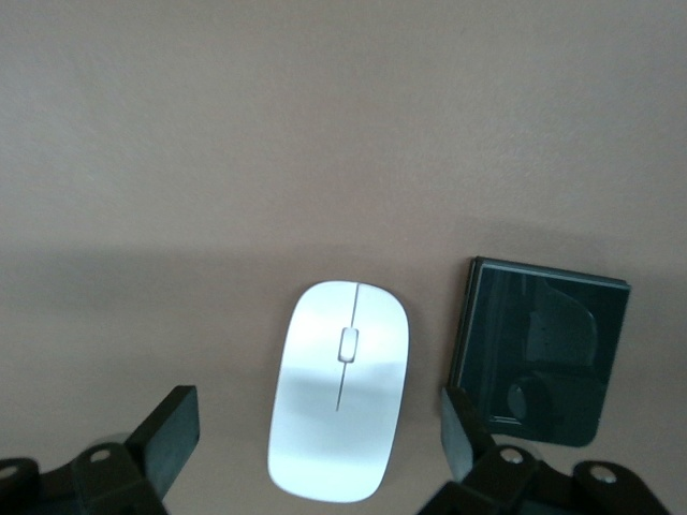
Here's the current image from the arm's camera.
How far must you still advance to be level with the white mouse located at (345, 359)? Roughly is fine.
about 2 cm
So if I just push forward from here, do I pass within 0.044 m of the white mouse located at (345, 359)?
yes
